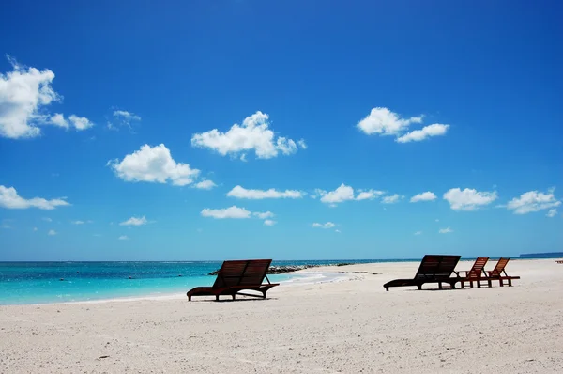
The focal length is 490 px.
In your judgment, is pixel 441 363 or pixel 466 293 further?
pixel 466 293

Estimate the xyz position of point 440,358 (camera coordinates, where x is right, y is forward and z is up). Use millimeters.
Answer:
(1872, 5750, -2016)

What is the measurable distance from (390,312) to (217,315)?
3753mm

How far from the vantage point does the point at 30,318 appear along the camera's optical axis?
35.5 ft

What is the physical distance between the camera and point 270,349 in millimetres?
6555

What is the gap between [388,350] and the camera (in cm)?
626

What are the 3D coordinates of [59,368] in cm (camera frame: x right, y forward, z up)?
(-253, 557, -207)

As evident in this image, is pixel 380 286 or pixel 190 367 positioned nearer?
pixel 190 367

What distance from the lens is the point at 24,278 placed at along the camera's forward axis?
57.0m

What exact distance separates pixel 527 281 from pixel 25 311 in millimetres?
20115

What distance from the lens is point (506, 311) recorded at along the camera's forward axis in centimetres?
1000

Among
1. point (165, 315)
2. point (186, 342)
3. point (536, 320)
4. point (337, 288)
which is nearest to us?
point (186, 342)

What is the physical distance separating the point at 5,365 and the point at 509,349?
20.3 ft

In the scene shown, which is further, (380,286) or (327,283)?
(327,283)

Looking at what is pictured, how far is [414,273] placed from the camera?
40562 millimetres

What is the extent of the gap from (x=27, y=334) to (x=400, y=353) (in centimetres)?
620

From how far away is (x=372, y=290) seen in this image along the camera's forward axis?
754 inches

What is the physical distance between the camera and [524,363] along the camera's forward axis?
5.43 m

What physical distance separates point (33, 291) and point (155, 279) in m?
20.9

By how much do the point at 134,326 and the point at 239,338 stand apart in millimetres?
2585

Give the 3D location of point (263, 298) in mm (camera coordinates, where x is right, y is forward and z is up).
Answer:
(-590, 15750, -3586)

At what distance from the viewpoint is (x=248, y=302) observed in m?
14.5

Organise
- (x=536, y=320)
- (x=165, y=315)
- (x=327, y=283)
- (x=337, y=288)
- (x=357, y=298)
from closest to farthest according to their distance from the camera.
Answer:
(x=536, y=320) → (x=165, y=315) → (x=357, y=298) → (x=337, y=288) → (x=327, y=283)
